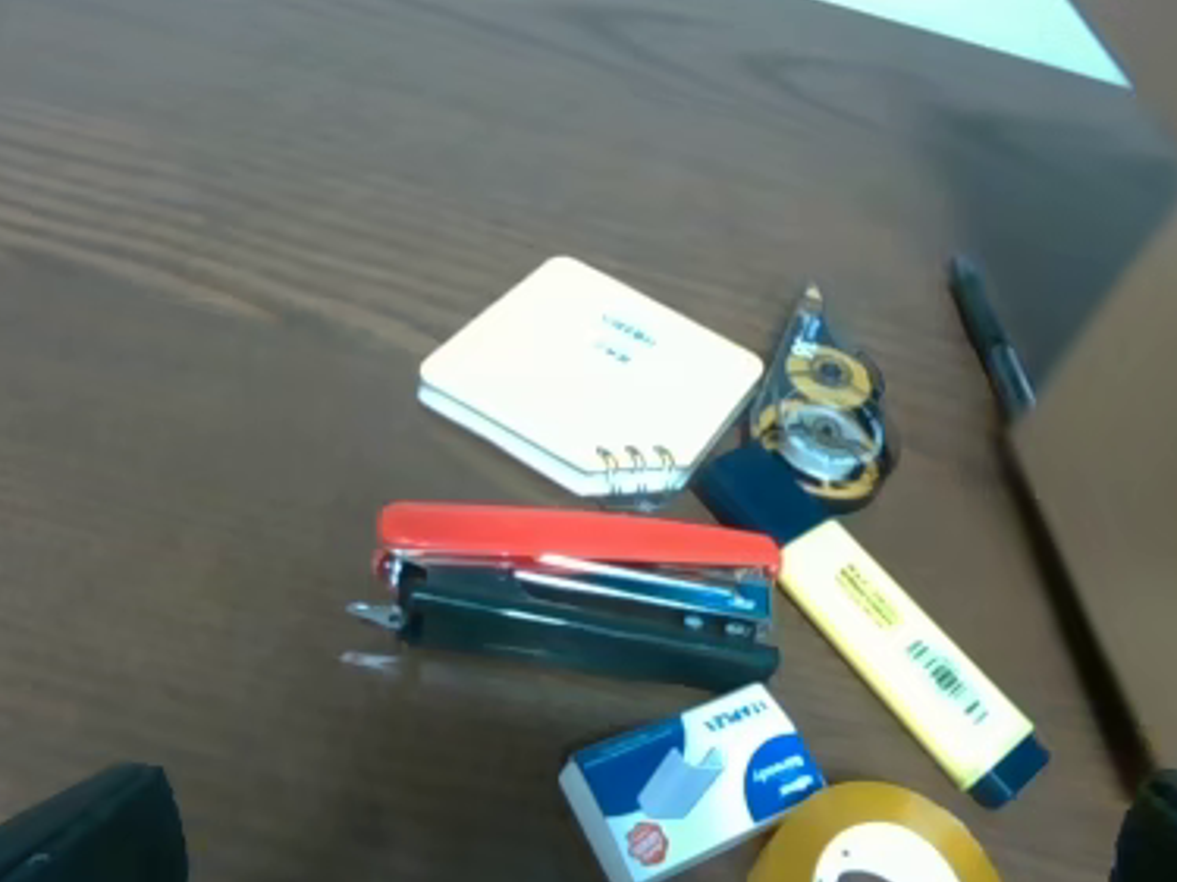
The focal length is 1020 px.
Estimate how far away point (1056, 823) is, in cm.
25.4
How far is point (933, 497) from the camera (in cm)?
32.2
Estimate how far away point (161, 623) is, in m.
0.234
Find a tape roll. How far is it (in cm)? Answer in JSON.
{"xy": [867, 827], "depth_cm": 22.1}
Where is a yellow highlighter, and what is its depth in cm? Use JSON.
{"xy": [958, 714], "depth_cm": 25.1}
